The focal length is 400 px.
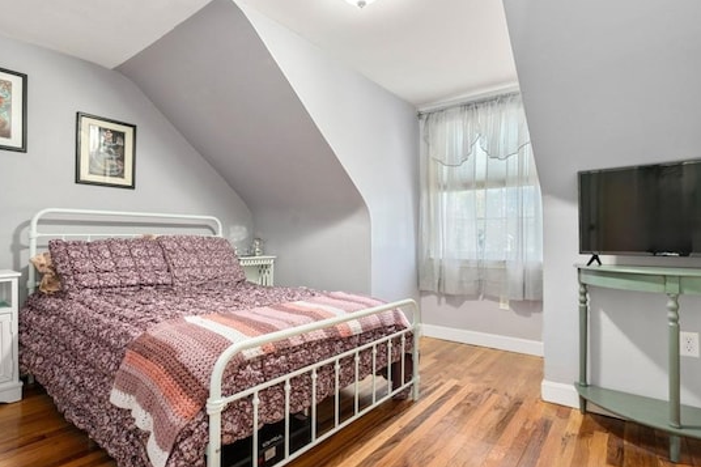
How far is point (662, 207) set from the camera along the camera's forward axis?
6.87 ft

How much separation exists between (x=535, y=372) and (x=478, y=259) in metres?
1.10

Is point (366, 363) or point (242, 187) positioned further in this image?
point (242, 187)

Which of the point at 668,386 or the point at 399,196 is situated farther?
the point at 399,196

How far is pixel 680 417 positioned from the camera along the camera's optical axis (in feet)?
6.48

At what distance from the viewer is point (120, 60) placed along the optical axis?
119 inches

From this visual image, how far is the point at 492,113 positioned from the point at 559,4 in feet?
6.13

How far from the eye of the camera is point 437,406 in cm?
241

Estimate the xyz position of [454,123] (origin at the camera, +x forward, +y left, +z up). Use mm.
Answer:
(3912, -1000, 1065)

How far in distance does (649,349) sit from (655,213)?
0.75 m

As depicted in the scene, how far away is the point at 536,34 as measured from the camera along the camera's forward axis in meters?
1.94

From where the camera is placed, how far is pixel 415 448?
1928mm

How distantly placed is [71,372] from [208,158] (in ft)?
7.74

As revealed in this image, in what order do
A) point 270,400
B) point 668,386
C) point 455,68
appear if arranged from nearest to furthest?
point 270,400 < point 668,386 < point 455,68

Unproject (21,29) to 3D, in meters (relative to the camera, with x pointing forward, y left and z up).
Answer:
(2.52, 2.18, 1.35)

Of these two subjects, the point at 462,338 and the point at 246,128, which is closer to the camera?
the point at 246,128

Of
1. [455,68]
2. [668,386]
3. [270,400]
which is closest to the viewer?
[270,400]

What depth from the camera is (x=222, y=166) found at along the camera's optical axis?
384 cm

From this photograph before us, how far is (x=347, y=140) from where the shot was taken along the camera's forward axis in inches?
129

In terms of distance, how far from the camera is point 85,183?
3014 millimetres

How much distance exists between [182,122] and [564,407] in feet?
11.9

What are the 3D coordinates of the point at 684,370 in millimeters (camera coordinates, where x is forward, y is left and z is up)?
(2160, -1737, -717)

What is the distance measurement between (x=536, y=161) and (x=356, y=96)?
5.15 feet
